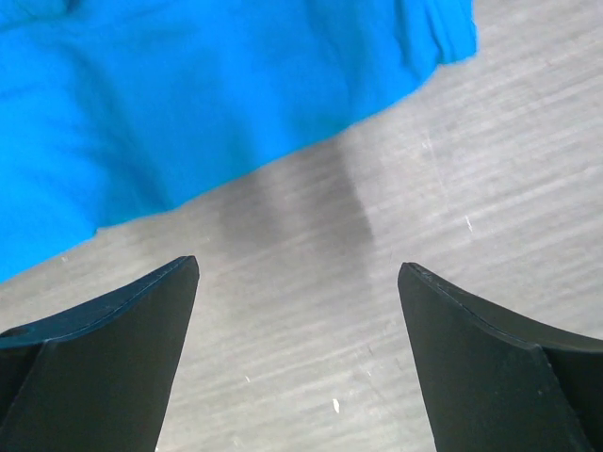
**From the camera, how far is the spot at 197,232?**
17.4 centimetres.

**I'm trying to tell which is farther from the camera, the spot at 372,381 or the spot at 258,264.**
The spot at 372,381.

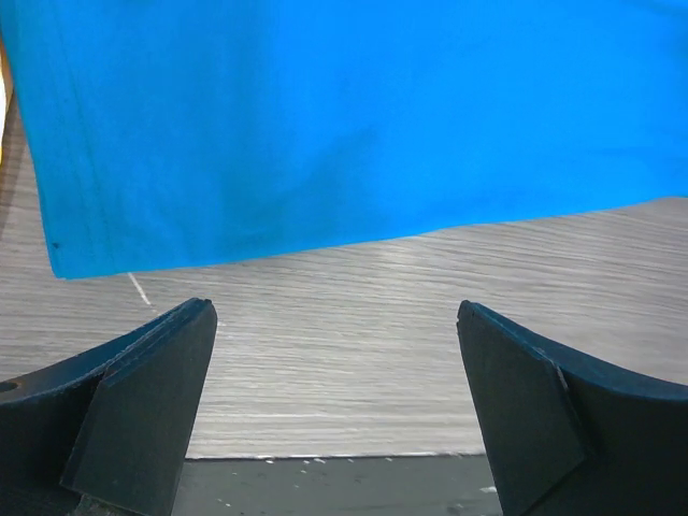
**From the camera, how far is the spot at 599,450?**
7.0 centimetres.

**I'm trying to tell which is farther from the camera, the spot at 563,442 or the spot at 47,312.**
The spot at 47,312.

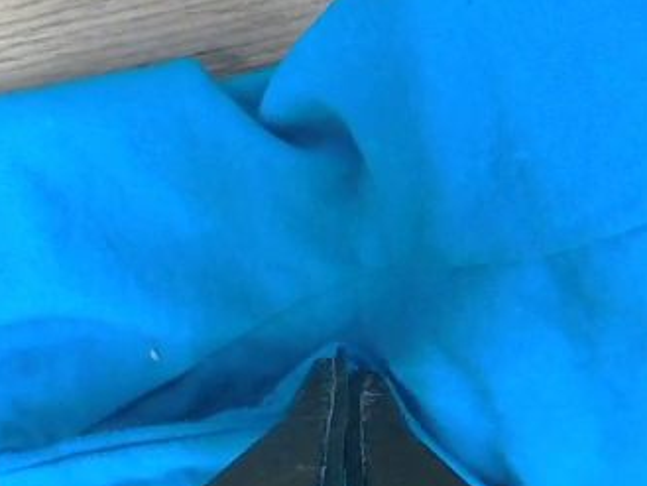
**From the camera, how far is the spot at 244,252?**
15.0 centimetres.

